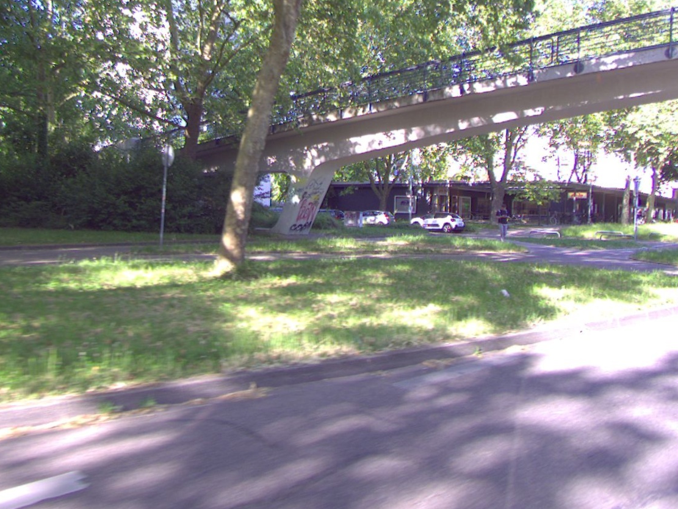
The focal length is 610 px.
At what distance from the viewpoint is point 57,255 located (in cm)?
1359

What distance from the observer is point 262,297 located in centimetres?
902

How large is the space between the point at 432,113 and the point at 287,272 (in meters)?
11.8

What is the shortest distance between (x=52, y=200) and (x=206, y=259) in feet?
50.0

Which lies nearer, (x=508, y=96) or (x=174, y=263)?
(x=174, y=263)

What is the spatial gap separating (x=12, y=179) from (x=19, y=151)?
6689 mm

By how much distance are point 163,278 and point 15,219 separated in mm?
14532

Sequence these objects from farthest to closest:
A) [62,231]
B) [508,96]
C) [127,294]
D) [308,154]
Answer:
[308,154] → [508,96] → [62,231] → [127,294]

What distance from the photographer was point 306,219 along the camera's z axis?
86.6 ft

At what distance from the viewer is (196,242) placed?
677 inches

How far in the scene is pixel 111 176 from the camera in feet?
71.6

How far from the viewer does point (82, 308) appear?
7.19 m

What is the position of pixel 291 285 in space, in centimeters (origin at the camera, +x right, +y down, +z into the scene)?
(-81, 50, 1015)

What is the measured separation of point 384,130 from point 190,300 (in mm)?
15732

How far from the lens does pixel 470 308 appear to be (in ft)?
28.4

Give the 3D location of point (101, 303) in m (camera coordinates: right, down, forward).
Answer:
(-3.06, 0.63, 7.50)

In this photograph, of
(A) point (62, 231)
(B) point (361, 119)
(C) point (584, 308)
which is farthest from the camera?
(B) point (361, 119)

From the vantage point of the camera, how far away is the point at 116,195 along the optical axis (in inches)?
840

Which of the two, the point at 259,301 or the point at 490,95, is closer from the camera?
the point at 259,301

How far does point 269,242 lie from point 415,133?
264 inches

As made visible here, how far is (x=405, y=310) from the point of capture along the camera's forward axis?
8388mm

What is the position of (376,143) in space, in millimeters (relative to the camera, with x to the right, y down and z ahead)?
(1358, -3987, 23057)
